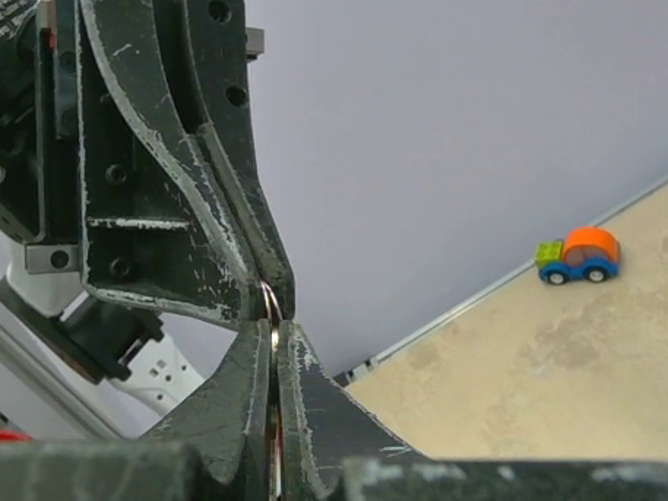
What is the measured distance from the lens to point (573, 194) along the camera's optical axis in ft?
3.087

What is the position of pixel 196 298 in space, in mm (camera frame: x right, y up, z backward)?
(-37, -13, -170)

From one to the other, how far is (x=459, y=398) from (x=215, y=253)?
0.686 meters

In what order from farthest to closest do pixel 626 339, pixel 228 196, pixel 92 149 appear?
pixel 626 339 → pixel 92 149 → pixel 228 196

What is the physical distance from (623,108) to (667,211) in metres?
0.152

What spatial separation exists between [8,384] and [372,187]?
681 mm

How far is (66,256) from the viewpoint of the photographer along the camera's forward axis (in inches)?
8.03

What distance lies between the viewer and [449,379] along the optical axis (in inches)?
32.55

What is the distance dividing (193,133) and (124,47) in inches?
1.28

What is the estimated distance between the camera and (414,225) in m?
0.898

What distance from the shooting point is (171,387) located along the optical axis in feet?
1.888

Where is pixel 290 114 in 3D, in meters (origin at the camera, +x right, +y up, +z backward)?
(-0.055, 0.167, -0.782)

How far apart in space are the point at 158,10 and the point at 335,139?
2.017 ft

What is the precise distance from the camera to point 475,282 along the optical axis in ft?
3.169

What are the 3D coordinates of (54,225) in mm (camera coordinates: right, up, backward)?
(-93, 8, -205)

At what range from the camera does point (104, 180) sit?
195 mm

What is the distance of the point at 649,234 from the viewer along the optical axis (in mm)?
847

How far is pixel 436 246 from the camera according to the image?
3.026 feet

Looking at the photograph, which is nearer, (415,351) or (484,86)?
(484,86)

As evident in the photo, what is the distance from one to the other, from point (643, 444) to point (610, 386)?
7.9 cm

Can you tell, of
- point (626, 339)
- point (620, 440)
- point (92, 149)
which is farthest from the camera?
point (626, 339)

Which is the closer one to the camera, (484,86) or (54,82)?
(54,82)

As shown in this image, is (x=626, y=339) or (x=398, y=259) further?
(x=398, y=259)
